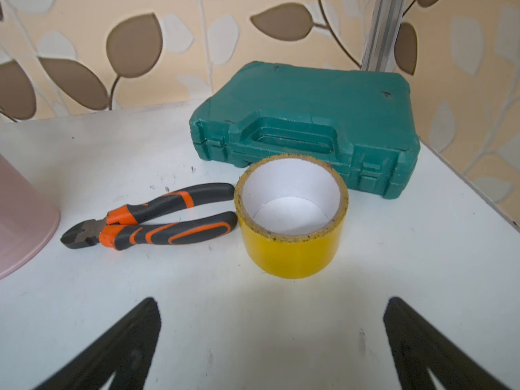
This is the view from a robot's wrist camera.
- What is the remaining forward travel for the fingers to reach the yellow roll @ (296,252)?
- 0.057 m
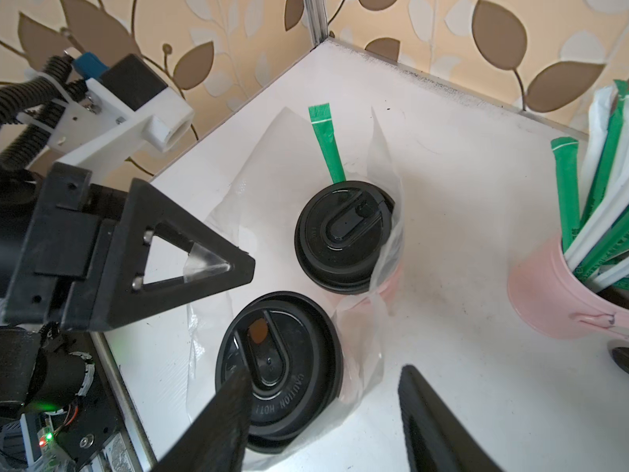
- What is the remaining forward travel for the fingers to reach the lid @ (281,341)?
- 0.062 m
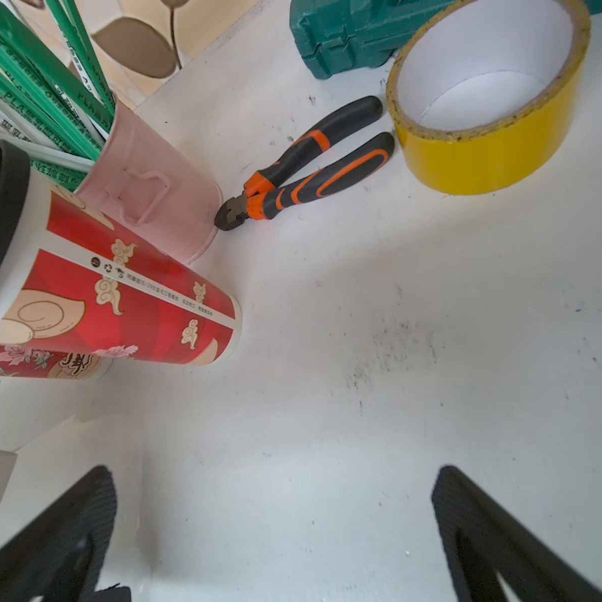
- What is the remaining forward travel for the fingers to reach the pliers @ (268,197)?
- 0.209 m
